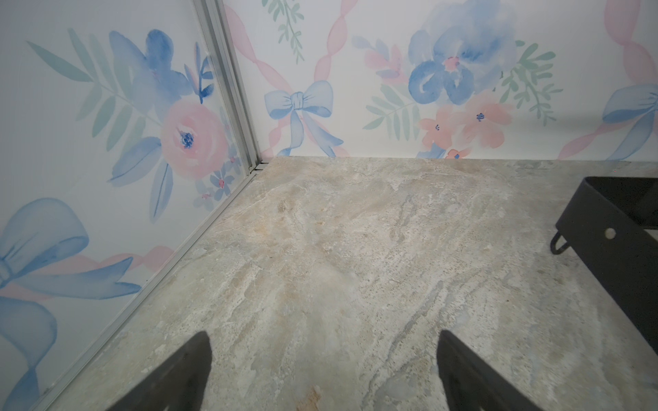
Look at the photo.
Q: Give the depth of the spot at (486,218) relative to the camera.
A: 287 millimeters.
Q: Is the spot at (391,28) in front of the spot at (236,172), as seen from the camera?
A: Yes.
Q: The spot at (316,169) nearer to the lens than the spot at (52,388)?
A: No.
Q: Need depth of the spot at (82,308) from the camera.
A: 249 millimeters.
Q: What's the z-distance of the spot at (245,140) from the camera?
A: 500 millimeters.
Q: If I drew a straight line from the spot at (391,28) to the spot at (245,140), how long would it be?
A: 333 millimeters.
